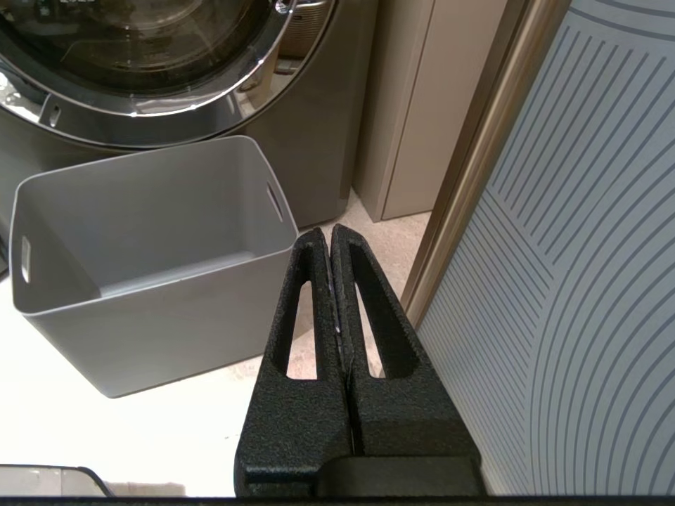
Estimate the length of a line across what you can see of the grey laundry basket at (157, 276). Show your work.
True span ≈ 36.4 cm
Endpoints: (131, 154), (180, 377)
Span in the image = √((180 - 131)² + (377 - 154)²) = 228 px
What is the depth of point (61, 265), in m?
0.724
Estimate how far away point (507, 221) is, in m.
0.441
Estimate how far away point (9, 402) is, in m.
0.744
